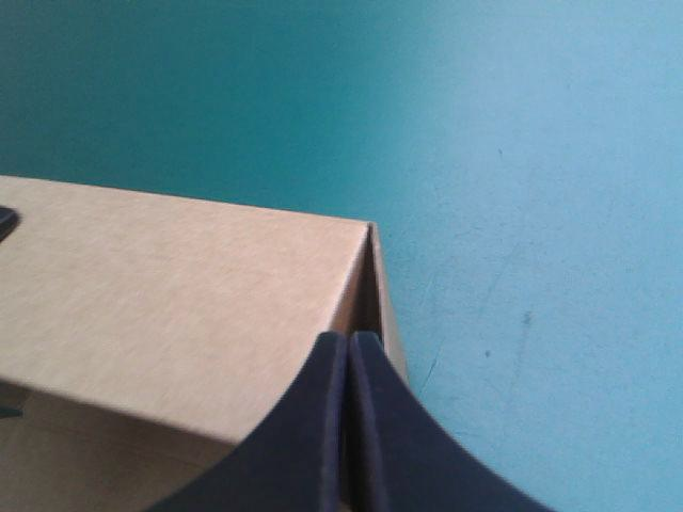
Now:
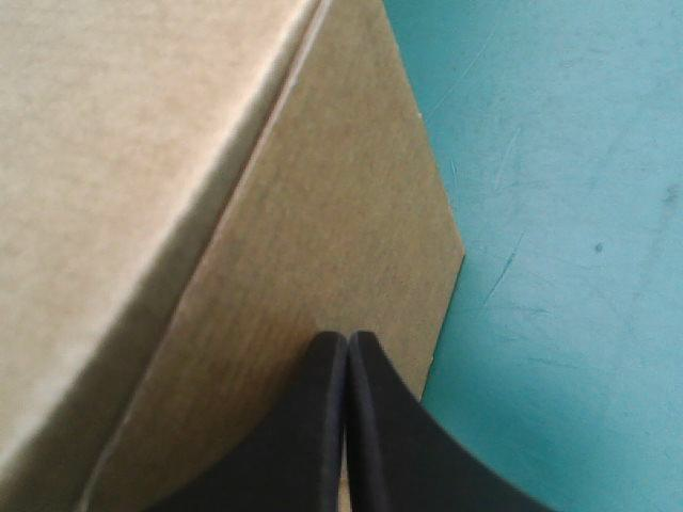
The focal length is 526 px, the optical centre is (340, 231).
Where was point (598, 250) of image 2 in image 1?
[487, 355]
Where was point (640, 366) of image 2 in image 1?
[519, 431]
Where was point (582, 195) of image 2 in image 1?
[475, 319]
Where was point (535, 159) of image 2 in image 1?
[444, 296]
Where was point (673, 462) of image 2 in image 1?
[545, 495]
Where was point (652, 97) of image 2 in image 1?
[511, 258]
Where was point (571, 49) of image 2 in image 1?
[461, 226]
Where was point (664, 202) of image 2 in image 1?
[523, 323]
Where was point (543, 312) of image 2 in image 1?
[457, 398]
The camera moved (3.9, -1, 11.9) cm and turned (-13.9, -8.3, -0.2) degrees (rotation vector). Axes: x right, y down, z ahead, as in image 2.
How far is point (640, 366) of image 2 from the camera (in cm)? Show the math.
Match in image 1: (519, 431)
Lens distortion: small
With the camera's turn undone = (519, 431) rotated by (13.9, 8.3, 0.2) degrees = (595, 303)
Shift in y = 303 - 366 = -63 px
Pixels from centre = 303 - 231 = 72 px
Depth = (focal length × move down - pixels from centre × move ahead) / shift = (526 × (-1) - 72 × 11.9) / (-63) = (-526 - 856.8) / (-63) = -1382.8 / (-63) = 21.9 cm
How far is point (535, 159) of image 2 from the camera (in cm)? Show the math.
Match in image 1: (444, 296)
Lens distortion: small
With the camera's turn undone = (444, 296) rotated by (13.9, 8.3, 0.2) degrees = (526, 168)
Shift in x = 526 - 535 = -9 px, too small to triangulate
Depth by eye ≈ 25.3 cm
